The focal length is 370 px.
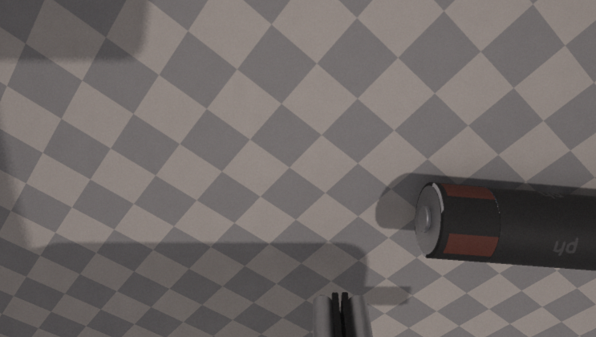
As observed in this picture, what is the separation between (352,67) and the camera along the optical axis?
0.091m

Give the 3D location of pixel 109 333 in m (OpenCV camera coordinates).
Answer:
(-0.076, 0.067, 0.153)

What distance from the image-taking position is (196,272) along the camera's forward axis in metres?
0.132

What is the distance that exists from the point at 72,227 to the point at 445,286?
128mm

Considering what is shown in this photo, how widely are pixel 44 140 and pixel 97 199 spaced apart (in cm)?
2.2

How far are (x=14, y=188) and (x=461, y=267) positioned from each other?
145mm

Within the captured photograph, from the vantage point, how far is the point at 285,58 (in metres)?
0.090

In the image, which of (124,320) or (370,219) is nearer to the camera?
(370,219)

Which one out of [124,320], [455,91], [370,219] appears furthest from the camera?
[124,320]

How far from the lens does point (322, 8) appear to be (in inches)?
3.29

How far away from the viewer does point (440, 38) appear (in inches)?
3.38

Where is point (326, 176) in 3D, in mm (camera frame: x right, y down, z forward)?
(8, 2, 108)

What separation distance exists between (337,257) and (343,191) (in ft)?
0.091

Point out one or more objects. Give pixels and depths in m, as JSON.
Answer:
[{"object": "battery", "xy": [533, 228], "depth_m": 0.092}]

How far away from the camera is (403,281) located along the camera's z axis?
131 mm

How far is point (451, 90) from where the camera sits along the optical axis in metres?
0.093

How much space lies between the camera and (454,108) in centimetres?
9.5
